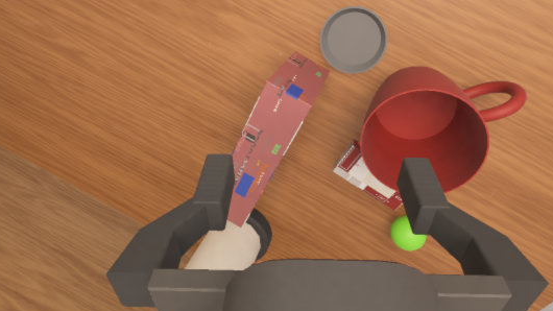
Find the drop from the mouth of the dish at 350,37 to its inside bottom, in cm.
0.8
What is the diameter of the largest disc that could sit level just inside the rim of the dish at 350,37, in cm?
5.9
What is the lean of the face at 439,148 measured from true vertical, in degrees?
7
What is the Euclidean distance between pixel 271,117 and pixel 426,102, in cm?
15.7
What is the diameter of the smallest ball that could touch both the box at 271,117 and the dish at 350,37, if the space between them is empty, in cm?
0.8
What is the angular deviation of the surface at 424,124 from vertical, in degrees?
90
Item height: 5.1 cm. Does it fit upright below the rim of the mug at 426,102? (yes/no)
yes
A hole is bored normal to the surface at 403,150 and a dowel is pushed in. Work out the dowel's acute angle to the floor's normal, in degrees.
82
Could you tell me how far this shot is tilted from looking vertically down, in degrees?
35
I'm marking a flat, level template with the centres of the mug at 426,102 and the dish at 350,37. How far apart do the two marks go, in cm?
8.8
